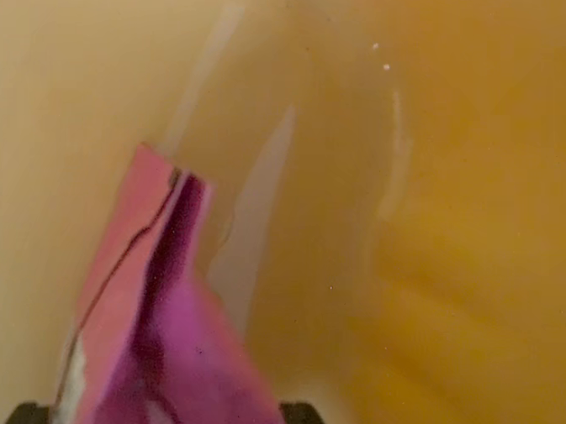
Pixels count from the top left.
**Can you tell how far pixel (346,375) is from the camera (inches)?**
4.8 in.

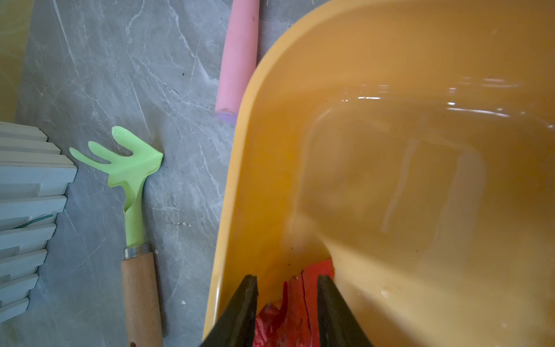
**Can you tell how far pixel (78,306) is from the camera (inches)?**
8.5 in.

